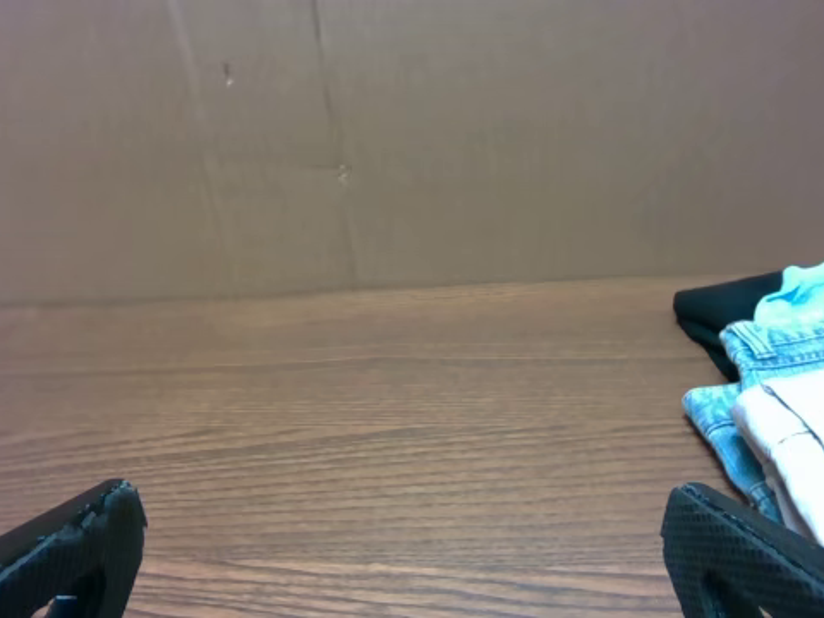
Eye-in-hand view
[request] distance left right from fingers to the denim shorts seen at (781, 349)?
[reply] Right: 251 millimeters
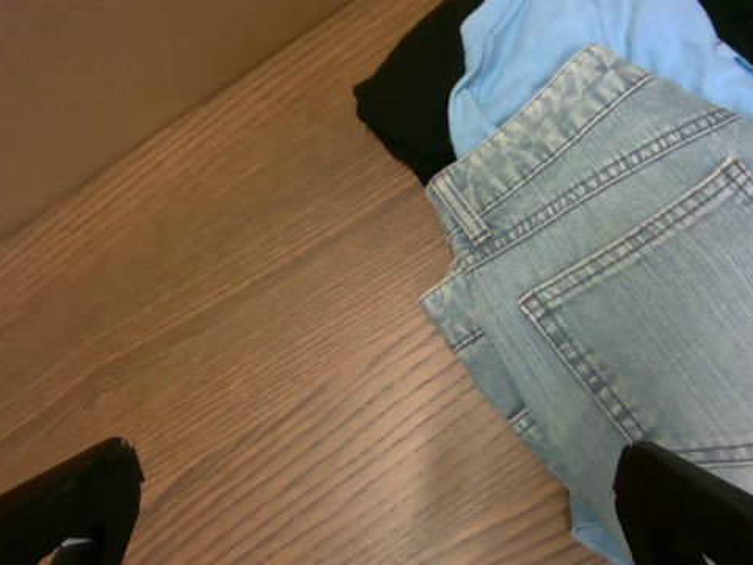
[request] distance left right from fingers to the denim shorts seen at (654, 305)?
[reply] Right: 139 millimeters
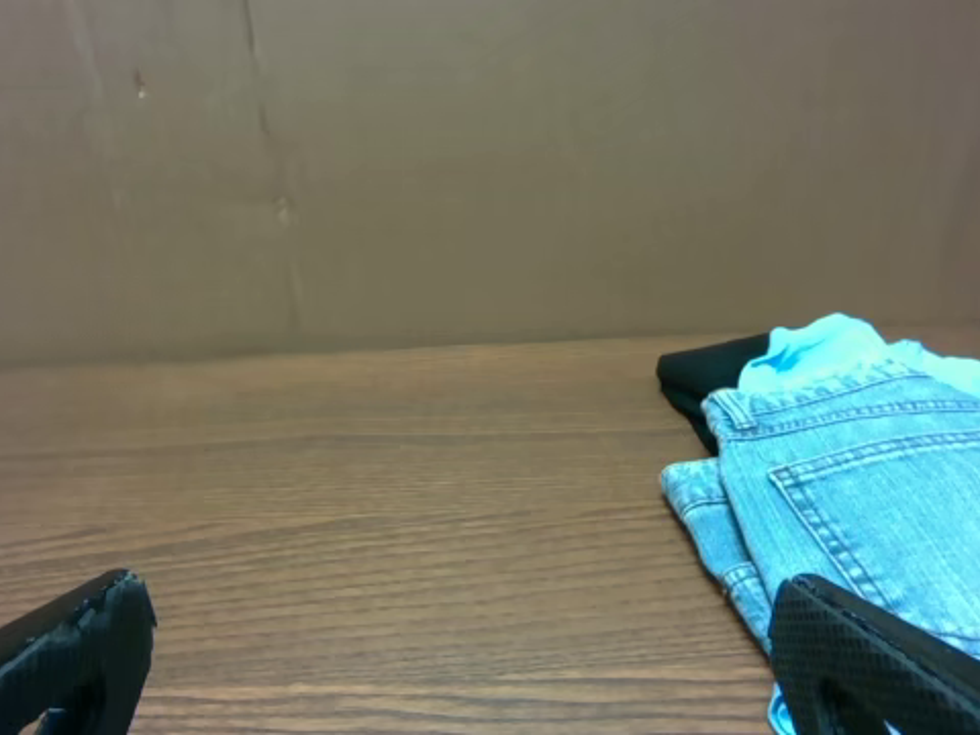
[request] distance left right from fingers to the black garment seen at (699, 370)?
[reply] Right: 177 millimeters
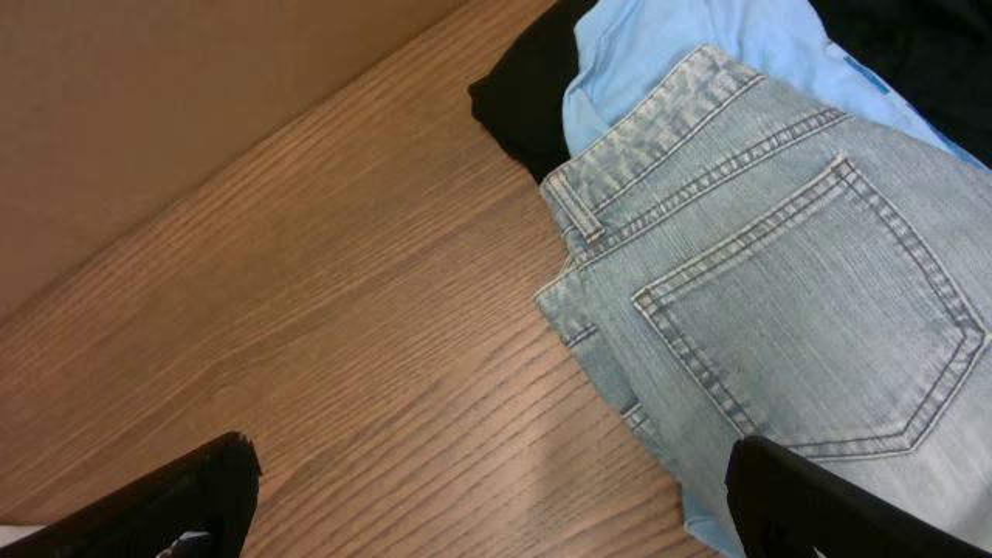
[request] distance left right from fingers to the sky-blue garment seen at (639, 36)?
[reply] Right: 91 millimeters
